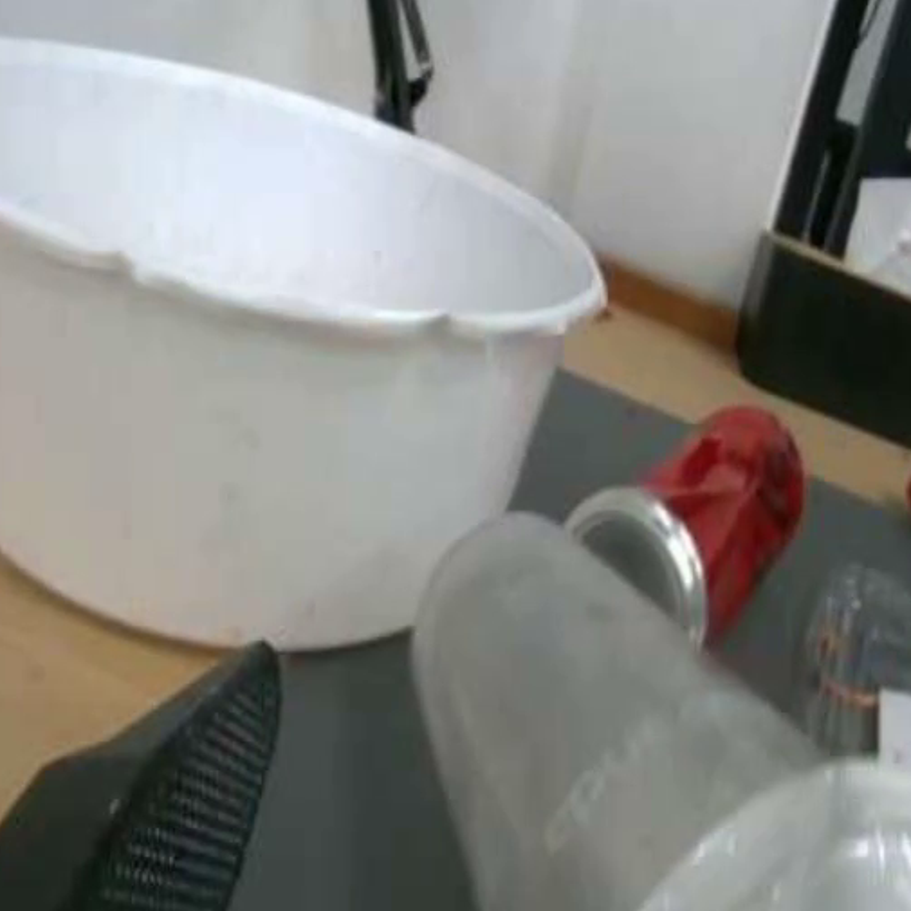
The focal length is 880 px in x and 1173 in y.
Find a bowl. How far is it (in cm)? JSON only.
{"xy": [222, 374], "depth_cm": 21.1}
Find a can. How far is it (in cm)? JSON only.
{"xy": [709, 489], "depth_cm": 31.5}
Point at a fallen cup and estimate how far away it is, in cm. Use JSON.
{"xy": [709, 881], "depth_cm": 12.5}
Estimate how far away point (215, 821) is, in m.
0.101
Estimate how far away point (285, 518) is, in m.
0.240
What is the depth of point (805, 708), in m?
0.325
